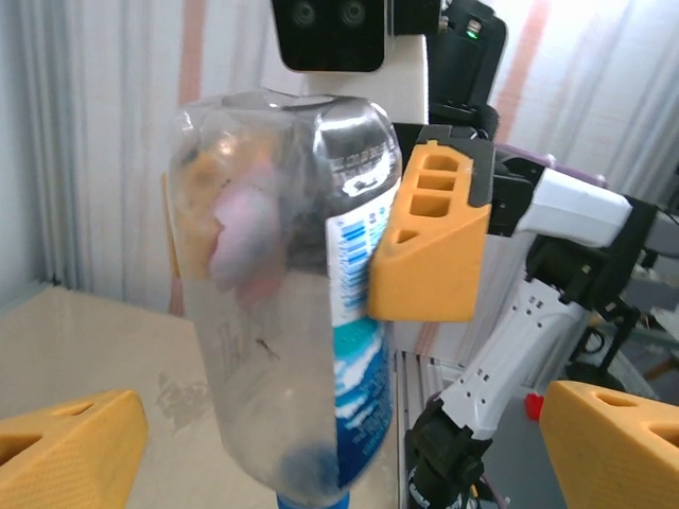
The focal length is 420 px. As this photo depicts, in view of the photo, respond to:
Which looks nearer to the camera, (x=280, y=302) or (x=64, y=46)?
(x=280, y=302)

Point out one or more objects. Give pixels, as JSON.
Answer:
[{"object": "blue cap", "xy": [326, 506]}]

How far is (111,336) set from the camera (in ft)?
2.373

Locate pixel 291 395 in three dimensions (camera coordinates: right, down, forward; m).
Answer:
(-0.012, 0.039, 0.111)

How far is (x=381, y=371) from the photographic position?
121 millimetres

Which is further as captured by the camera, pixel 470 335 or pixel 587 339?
pixel 587 339

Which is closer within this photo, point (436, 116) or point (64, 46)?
point (436, 116)

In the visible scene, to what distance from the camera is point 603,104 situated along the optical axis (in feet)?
2.066

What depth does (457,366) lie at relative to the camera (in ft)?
2.775

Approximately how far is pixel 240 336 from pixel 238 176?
0.042 metres

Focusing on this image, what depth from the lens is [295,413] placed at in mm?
114

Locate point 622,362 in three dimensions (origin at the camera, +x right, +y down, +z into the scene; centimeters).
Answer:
(69.1, 26.6, 98.5)

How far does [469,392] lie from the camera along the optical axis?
507mm

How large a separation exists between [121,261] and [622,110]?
94.3cm

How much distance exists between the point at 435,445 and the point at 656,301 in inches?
36.02

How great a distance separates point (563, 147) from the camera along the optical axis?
66.3 centimetres

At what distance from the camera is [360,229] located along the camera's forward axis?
0.309 ft

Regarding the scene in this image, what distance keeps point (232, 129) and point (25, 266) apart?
996 millimetres
